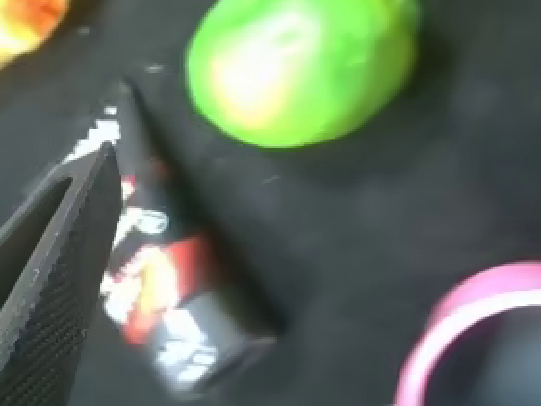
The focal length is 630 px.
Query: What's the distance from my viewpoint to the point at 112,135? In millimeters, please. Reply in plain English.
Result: The distance between the lens and the point at 112,135 is 271 mm.
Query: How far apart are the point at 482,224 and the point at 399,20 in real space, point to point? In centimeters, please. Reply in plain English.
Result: The Euclidean distance from the point at 482,224 to the point at 399,20 measures 9 cm.
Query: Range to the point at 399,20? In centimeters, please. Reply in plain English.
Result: The point at 399,20 appears at a camera distance of 19 cm.
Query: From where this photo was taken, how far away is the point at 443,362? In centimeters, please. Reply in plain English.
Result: Relative to the camera, the point at 443,362 sits at a depth of 25 cm.
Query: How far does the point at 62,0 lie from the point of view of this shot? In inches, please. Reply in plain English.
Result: The point at 62,0 is at a depth of 10 in.
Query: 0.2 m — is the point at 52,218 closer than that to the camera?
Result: yes
